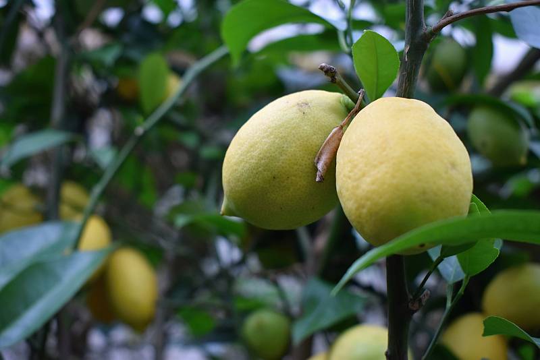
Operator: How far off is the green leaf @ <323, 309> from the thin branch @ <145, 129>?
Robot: 180 mm.
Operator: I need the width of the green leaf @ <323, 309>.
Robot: 42 mm.
